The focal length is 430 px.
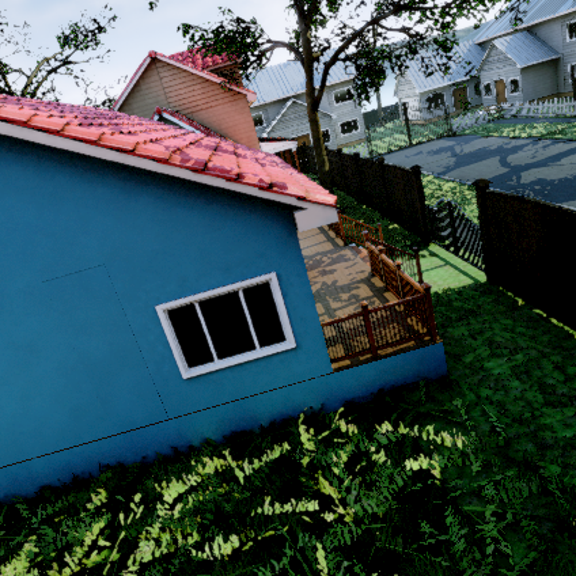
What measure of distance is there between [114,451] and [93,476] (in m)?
0.67

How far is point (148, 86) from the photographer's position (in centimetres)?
2152

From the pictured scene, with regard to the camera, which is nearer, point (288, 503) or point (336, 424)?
point (288, 503)

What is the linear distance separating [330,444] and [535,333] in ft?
15.1

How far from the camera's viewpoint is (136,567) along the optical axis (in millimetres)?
6065

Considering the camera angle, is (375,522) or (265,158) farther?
(265,158)

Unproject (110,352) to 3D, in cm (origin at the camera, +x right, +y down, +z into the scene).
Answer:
(-295, 105, 713)

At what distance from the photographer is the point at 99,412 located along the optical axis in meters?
7.50

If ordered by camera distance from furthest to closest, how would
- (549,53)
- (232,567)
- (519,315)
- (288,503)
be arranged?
1. (549,53)
2. (519,315)
3. (288,503)
4. (232,567)

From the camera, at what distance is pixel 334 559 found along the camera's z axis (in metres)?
5.46

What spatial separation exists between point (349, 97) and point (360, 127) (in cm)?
306

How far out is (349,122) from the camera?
42629 millimetres

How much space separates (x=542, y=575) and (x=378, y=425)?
3.21 m

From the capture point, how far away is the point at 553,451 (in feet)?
20.5

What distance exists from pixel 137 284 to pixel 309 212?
9.55 feet

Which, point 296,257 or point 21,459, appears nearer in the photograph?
point 296,257

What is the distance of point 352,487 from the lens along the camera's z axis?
641cm

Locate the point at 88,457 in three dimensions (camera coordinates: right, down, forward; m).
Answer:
(-3.57, 3.00, 7.80)

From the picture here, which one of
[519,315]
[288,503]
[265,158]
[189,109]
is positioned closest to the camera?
[288,503]

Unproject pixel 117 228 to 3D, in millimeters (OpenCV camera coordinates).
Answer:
(-2594, -907, 6423)

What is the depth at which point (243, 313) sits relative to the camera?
7.21 metres

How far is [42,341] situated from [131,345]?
4.57ft

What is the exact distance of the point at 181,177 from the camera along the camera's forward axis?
5.99 metres
